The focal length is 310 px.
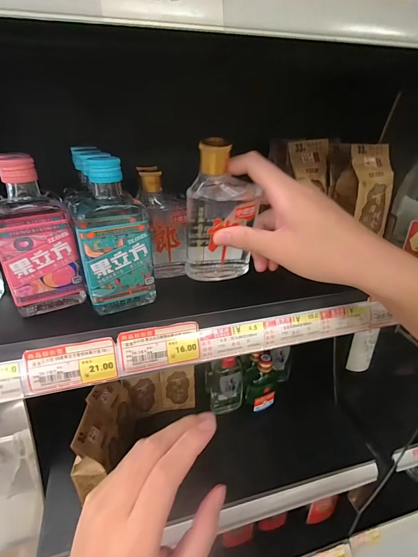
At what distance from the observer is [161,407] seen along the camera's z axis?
0.618 metres

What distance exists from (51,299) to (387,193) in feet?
1.548

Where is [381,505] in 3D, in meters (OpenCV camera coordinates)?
(0.491, 0.648, 0.877)

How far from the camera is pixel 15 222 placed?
297 mm

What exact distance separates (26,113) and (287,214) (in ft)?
1.417

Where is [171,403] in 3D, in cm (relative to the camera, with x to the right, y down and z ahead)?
(-7.6, 25.2, 62.4)

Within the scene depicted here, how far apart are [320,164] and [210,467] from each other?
733mm

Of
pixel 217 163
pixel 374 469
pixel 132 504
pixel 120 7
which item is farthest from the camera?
pixel 374 469

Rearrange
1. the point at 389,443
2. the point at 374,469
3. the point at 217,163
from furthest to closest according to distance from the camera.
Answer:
1. the point at 389,443
2. the point at 374,469
3. the point at 217,163

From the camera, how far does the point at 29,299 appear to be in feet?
1.013

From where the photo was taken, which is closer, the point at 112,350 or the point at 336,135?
the point at 112,350

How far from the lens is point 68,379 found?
10.10 inches

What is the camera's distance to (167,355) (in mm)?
276

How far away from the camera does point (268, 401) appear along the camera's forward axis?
2.040 ft

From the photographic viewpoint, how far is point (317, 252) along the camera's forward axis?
0.766 ft

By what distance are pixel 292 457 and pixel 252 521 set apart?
17.4 cm

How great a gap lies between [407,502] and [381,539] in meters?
0.173

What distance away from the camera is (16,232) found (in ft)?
0.914

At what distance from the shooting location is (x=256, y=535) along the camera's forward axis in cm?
65.8

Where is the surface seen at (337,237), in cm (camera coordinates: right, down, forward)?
(9.5, -3.0, 22.6)

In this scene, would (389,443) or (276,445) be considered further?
(276,445)

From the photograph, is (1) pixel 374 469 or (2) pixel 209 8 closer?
(2) pixel 209 8

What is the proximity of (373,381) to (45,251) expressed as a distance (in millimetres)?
721
